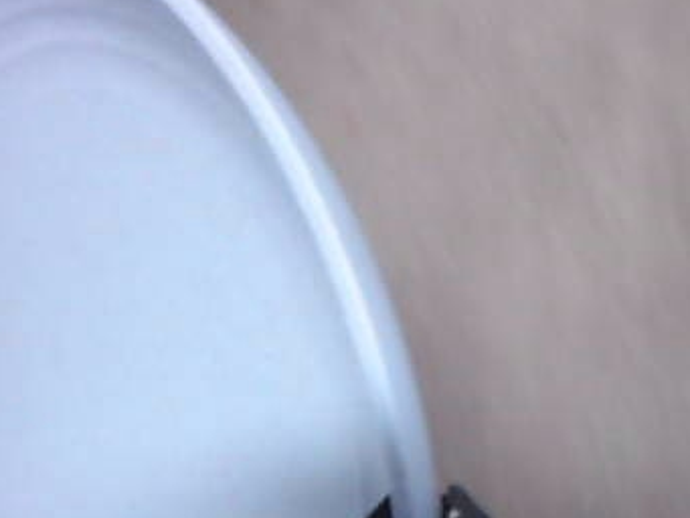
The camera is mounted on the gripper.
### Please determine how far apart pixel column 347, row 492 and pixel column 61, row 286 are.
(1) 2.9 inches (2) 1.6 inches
1

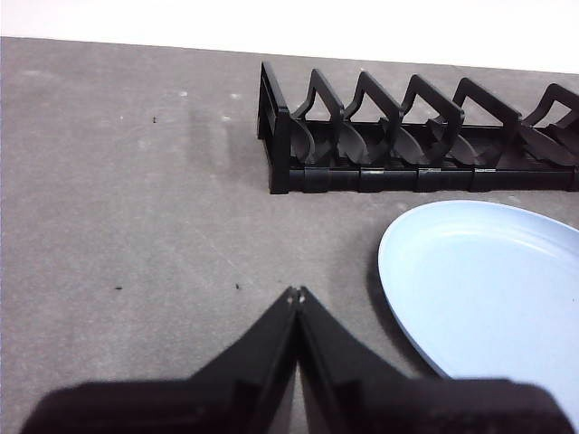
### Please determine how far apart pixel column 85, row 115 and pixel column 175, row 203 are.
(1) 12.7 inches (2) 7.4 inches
2

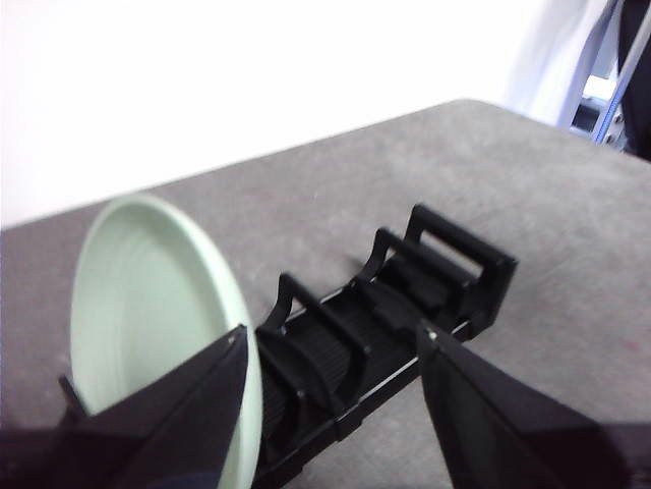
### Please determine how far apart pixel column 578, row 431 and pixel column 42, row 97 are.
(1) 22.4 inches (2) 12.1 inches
1

